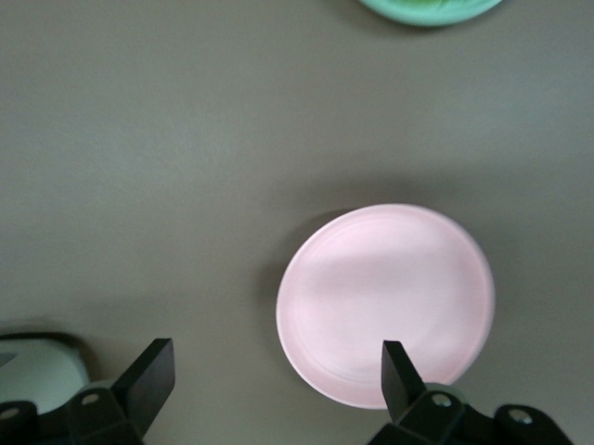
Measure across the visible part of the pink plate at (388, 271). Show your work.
Actual size: about 20.5 cm
Edge pixels: (281, 341), (488, 265)
Size in the image = sqrt((488 - 281)^2 + (341 - 265)^2) = 221 px
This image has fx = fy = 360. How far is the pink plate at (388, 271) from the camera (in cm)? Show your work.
Distance from the camera = focal length * actual size / size in the image = 360 * 20.5 / 221 = 33.4 cm
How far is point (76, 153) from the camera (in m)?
0.323
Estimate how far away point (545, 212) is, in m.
0.352
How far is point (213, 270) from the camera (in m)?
0.346
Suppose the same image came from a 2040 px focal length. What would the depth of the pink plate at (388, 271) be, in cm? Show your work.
Distance from the camera = focal length * actual size / size in the image = 2040 * 20.5 / 221 = 189.2 cm
